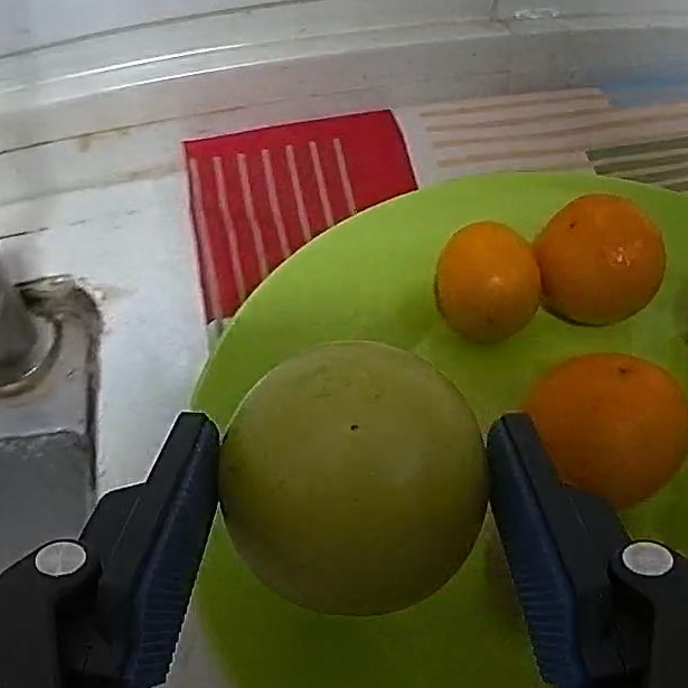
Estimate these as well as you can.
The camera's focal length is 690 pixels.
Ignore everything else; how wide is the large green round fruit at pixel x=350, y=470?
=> 4.4 cm
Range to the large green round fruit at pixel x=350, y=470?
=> 9.9 cm
